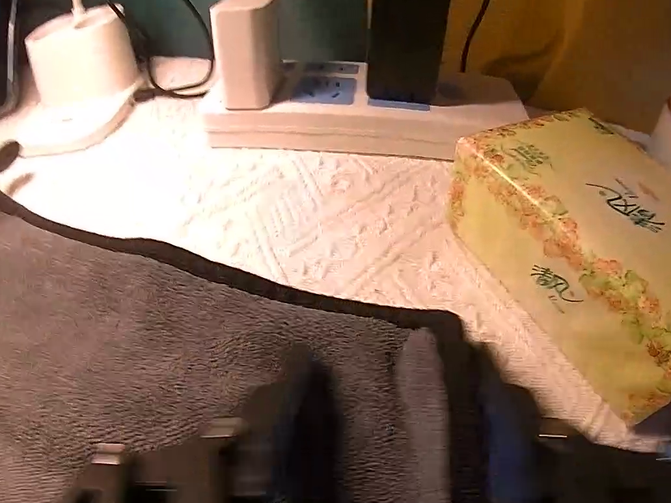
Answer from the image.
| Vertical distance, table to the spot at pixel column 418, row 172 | 0.0 cm |
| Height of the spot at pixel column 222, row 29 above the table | 6.9 cm |
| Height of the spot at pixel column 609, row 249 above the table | 5.0 cm |
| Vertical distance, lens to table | 12.7 cm |
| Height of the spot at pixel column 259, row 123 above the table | 1.5 cm |
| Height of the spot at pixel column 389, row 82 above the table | 3.7 cm |
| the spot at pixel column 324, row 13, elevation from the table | 5.3 cm |
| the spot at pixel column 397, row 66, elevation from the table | 4.7 cm |
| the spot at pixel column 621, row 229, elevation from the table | 5.1 cm |
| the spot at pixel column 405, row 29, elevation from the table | 6.8 cm |
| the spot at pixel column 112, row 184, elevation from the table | 0.0 cm |
